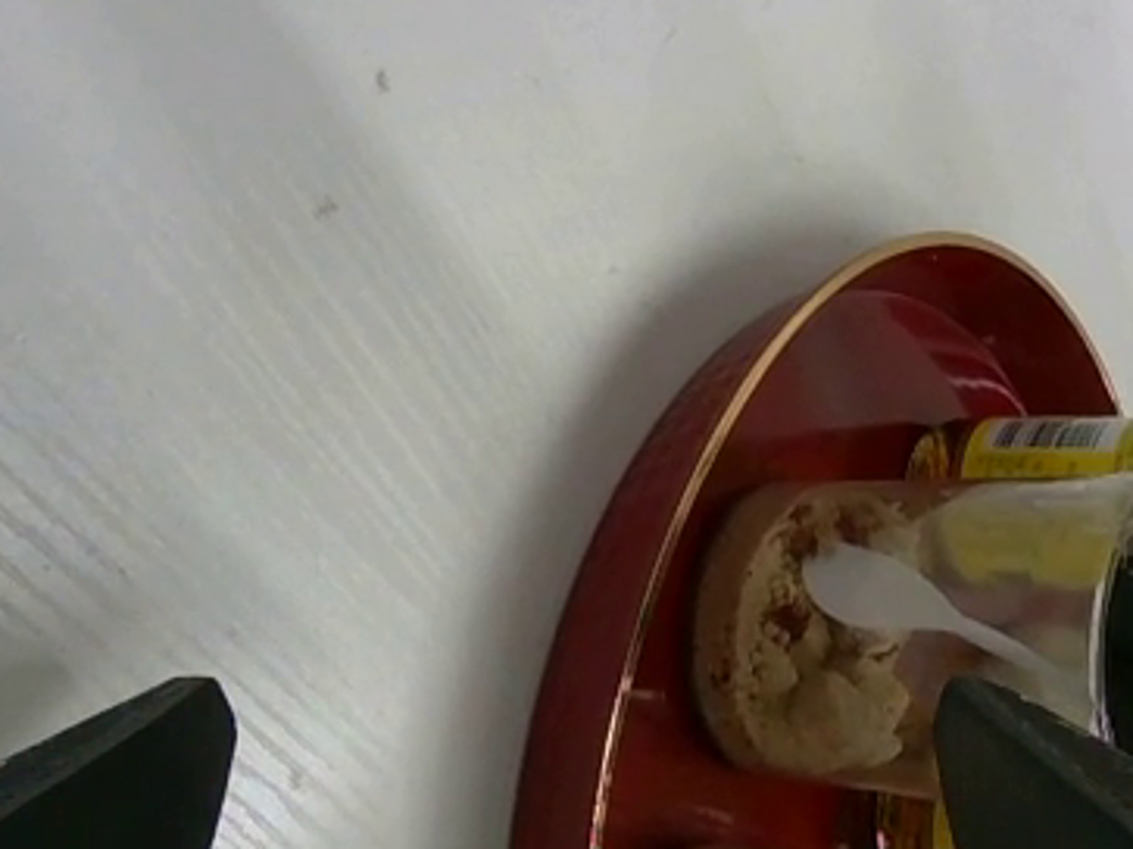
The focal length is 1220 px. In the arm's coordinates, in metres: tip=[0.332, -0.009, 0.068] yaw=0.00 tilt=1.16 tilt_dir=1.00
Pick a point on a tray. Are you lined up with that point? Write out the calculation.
Tray: at (934, 332)
Spot straight below the gripper: (302, 681)
Offset right in the picture ~ 0.192 m
Offset up in the picture ~ 0.079 m
Picture right, in the arm's axes = (cos(yaw), sin(yaw)) = (cos(0.00), sin(0.00)) = (1.000, 0.000)
Picture up, in the arm's axes = (-sin(yaw), cos(yaw)) = (0.000, 1.000)
Move = offset right * picture right + offset up * picture up = 0.192 * (1.000, 0.000) + 0.079 * (0.000, 1.000) = (0.192, 0.079) m
New position = tip + move = (0.332, -0.009) + (0.192, 0.079) = (0.524, 0.070) m
Distance to move = sqrt(0.192**2 + 0.079**2) = 0.208 m
Lined up (within 0.02 m)? 0.208 >= 0.02, so no
